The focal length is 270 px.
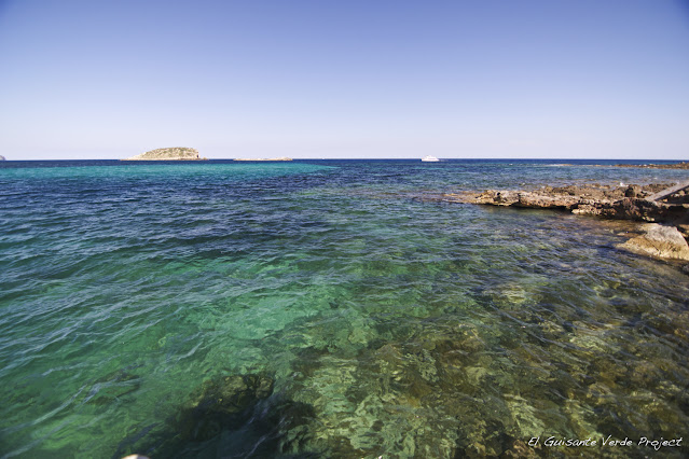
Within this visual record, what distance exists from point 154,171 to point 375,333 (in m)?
73.4

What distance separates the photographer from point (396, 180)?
43.9 m

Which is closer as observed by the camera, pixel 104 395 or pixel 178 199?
pixel 104 395

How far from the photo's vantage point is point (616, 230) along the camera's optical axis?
46.2ft

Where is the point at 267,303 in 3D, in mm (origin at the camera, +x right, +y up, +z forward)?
(-2108, -2034, 7320)

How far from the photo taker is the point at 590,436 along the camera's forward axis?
374cm

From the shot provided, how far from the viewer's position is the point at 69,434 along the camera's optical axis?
151 inches

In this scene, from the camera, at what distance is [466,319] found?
20.9ft

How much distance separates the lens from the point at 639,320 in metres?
6.21

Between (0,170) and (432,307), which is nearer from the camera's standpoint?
(432,307)

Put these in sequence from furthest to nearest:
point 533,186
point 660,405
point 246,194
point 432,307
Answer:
point 533,186 > point 246,194 > point 432,307 > point 660,405

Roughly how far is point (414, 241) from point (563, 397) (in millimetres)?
8221

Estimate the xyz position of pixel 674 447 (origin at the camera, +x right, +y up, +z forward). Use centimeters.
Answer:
(440, -291, 354)

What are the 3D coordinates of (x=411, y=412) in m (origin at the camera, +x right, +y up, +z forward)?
(1.05, -2.86, 4.16)

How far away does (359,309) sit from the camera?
6.93m

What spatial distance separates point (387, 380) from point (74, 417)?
497 cm

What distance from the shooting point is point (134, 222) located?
15102 millimetres

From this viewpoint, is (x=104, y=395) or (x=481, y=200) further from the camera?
(x=481, y=200)

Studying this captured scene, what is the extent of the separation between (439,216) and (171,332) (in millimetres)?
15956

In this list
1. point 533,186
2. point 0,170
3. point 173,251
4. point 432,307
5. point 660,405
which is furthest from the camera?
point 0,170

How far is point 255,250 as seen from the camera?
36.2ft

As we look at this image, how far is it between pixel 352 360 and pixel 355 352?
0.23m

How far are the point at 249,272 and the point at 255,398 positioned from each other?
5182mm
